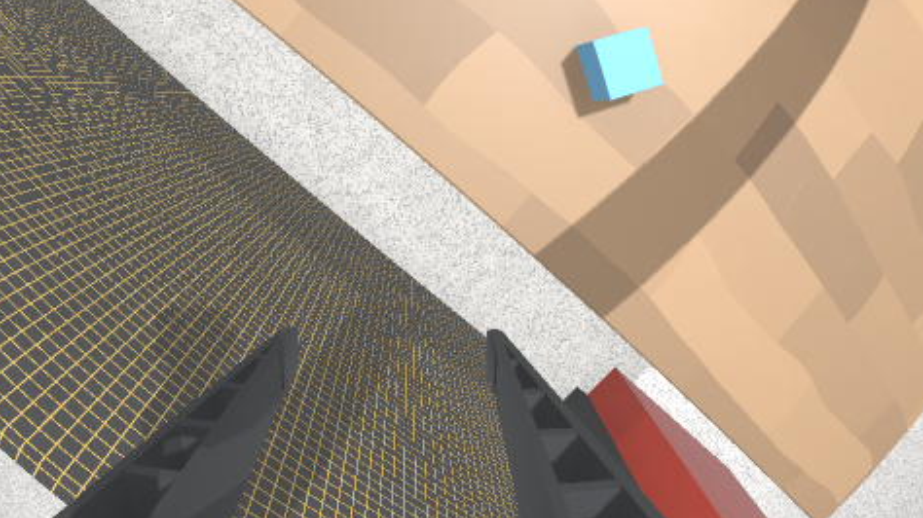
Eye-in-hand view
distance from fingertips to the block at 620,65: 8.9 inches
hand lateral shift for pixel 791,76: right: 11.0 inches
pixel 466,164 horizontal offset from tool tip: right: 1.5 inches
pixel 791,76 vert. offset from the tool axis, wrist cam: up: 4.5 inches
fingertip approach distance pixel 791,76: 7.7 inches
